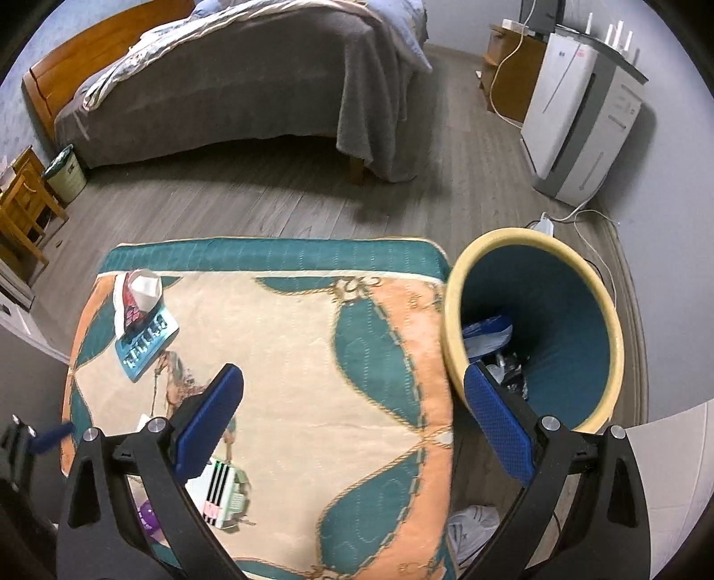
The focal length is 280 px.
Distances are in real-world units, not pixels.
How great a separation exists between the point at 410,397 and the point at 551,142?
0.887 metres

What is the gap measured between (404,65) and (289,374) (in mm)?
665

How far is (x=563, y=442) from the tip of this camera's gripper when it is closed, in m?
0.098

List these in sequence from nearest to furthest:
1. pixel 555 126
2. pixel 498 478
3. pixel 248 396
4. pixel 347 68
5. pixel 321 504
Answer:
pixel 321 504 < pixel 248 396 < pixel 498 478 < pixel 347 68 < pixel 555 126

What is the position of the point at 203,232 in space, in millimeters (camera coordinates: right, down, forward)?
(-399, -160, 641)

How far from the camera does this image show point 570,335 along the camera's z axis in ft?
1.010

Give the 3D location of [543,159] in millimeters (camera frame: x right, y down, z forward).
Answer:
(625, -437, 663)

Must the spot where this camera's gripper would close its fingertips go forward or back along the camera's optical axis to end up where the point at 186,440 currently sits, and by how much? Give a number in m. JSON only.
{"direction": "back", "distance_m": 0.069}

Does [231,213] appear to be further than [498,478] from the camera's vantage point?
Yes

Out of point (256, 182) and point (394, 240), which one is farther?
point (256, 182)

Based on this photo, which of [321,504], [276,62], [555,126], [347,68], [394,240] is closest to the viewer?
[321,504]

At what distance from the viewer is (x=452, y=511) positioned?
0.337m

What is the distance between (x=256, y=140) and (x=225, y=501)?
104.0 centimetres

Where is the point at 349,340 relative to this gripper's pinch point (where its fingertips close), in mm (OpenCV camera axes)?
(-5, 9, 127)

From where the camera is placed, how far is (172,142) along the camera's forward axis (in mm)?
689

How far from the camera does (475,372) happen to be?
0.319ft

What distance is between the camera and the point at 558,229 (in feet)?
2.134

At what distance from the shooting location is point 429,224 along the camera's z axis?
642 mm

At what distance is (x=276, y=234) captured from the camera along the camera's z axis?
629 mm

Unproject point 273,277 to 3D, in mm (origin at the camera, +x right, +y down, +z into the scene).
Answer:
(-87, -16, 288)

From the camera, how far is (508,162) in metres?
0.807

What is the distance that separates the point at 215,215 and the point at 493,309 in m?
0.706

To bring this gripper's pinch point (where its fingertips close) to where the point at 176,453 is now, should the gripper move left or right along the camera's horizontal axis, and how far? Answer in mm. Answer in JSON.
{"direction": "left", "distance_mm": 50}

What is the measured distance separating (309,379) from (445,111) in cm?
125.4

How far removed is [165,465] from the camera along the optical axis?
4.6cm

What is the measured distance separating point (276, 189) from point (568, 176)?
3.041 ft

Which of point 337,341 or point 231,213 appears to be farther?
point 231,213
